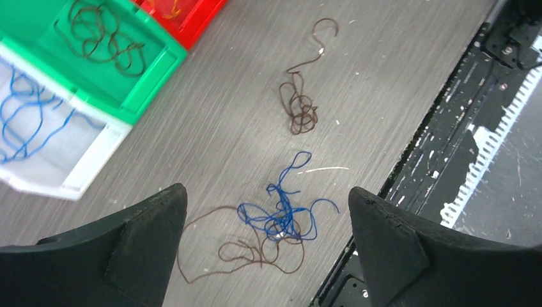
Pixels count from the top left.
### The point at (480, 118) vs the point at (456, 272): is the first one farther from the camera? (Y/N)
Y

### Quick one: how much further out is the point at (536, 160) than the point at (159, 31)? A rough figure will do.
Roughly 0.13 m.

### Let me check the distance from the point at (456, 272) to the point at (159, 31). A rough figure will do.
Estimated: 0.36 m.

### I'm checking: the point at (485, 38) further than 0.94 m from the camera? (Y/N)
N

### the depth at the point at (415, 158)? A rough figure will do.
Roughly 0.44 m from the viewpoint.

### How far apart are the point at (480, 118) and the point at (536, 160) in real space, point to point? A rough figure will do.
approx 0.13 m

